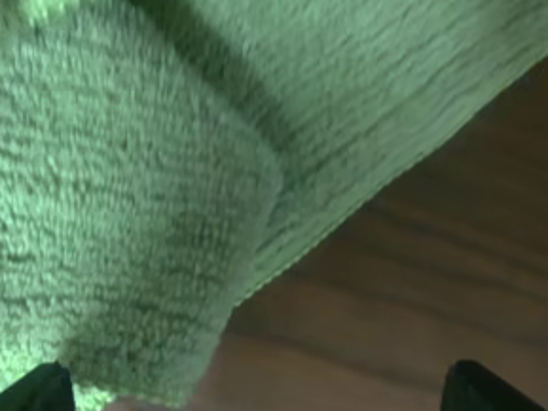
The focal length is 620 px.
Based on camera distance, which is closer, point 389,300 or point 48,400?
point 48,400

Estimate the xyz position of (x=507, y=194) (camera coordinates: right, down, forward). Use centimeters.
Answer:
(5.6, -0.3, 15.1)

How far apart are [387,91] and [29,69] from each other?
0.243ft

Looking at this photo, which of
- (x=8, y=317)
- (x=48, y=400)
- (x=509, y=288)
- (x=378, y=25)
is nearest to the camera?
(x=48, y=400)

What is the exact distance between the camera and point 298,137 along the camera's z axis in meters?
0.131

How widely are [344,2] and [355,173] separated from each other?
37 millimetres

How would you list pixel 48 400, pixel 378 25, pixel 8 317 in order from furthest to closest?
pixel 378 25, pixel 8 317, pixel 48 400

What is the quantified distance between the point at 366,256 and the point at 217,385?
0.046m

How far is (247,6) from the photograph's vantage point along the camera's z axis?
123mm

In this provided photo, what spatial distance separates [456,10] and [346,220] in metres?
0.053

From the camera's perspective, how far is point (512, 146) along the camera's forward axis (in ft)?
0.492

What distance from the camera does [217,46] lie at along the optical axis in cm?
12.3

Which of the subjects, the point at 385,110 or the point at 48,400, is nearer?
the point at 48,400

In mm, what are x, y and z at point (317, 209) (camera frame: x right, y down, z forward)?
(10, 1, 137)

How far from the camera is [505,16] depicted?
0.140m

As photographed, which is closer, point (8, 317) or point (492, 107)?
point (8, 317)

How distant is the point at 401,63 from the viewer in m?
0.133

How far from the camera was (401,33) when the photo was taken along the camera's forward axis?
13.2 centimetres

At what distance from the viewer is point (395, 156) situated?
5.56 inches

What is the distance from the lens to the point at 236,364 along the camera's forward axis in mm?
143

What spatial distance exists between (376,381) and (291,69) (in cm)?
7.7

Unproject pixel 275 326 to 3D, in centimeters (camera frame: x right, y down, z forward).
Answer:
(0.0, 2.8, 14.4)

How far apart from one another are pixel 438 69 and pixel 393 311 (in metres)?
0.057
